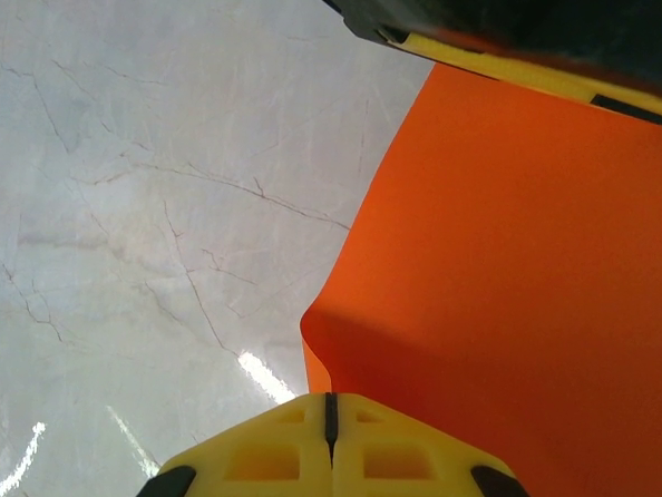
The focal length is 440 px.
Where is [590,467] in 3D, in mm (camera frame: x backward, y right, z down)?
(-97, 58, 49)

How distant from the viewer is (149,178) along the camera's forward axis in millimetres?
170

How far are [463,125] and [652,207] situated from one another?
0.154 ft

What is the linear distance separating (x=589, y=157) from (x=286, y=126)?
0.284 feet

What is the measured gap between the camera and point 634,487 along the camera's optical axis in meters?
0.092

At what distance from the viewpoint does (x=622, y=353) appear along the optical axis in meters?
0.095

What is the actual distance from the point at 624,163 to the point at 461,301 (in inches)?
1.87

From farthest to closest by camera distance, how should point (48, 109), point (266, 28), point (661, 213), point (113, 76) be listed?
point (48, 109) → point (113, 76) → point (266, 28) → point (661, 213)

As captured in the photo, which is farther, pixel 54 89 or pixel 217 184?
pixel 54 89

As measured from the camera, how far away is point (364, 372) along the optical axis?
120 mm

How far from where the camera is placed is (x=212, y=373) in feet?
0.471

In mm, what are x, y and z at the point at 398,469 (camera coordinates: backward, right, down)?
(-71, 11, 36)

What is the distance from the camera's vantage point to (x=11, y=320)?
201 mm

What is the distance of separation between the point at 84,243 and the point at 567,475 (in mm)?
187

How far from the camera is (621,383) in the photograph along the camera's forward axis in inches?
3.74

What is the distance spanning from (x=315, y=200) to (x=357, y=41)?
0.050m

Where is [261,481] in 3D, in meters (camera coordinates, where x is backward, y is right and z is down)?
(-0.058, -0.009, 0.031)

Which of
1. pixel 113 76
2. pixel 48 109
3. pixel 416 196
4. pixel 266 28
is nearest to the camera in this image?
pixel 416 196

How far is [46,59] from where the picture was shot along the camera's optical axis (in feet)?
0.709

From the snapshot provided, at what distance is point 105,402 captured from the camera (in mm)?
165

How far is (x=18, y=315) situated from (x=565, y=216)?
0.225 metres

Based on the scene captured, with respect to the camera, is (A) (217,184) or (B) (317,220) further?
(A) (217,184)

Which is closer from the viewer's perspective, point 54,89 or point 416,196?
point 416,196
